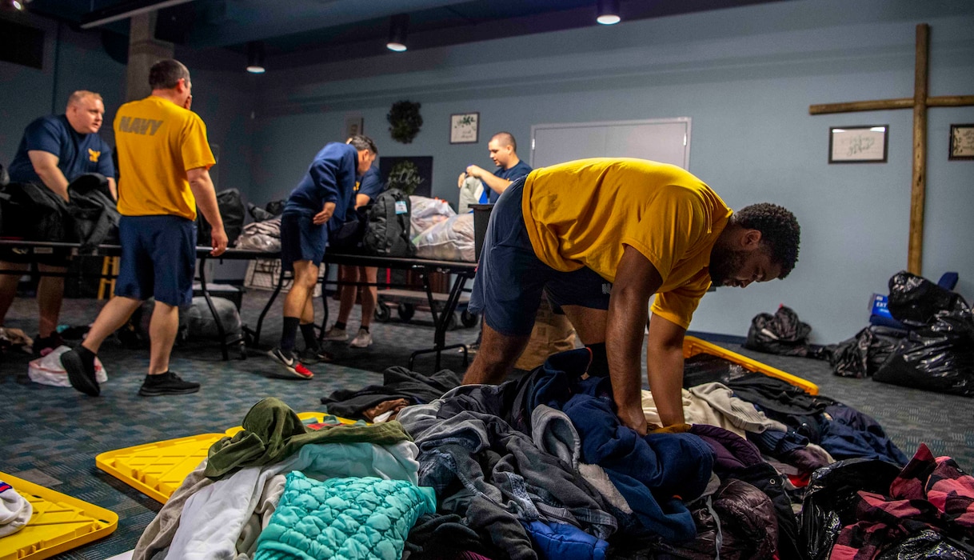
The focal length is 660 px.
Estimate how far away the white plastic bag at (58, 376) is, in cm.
326.2
